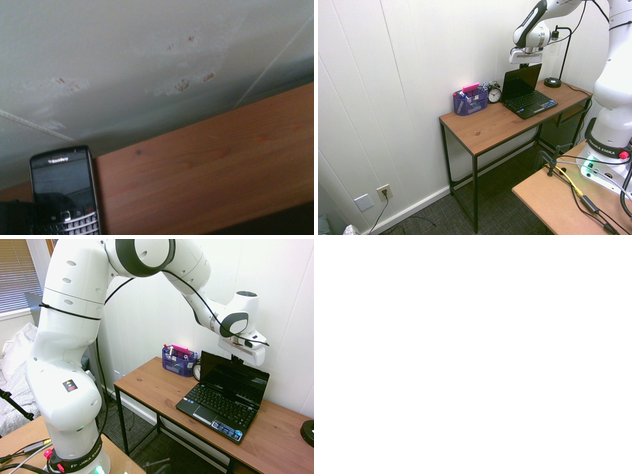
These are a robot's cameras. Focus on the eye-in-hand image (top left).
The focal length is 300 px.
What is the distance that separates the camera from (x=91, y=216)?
0.27 meters

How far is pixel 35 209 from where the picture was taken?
0.27 m

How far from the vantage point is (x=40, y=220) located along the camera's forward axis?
0.27 metres
